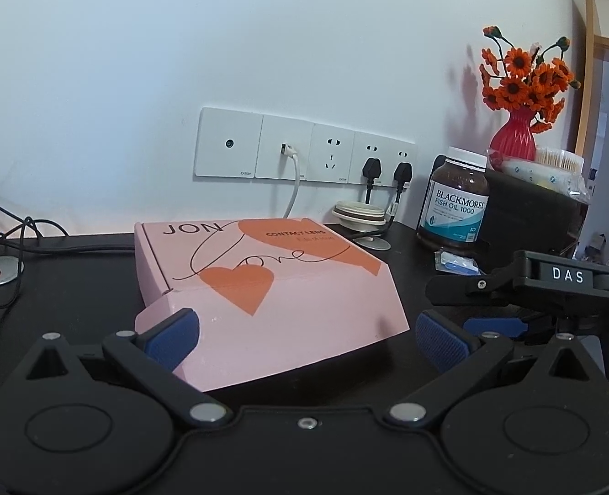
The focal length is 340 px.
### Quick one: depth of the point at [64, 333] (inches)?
8

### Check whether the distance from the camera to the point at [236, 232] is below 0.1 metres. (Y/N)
N

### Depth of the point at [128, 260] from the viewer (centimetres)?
31

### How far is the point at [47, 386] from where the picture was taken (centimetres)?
6

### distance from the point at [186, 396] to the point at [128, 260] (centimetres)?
29

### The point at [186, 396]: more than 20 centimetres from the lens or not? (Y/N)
N

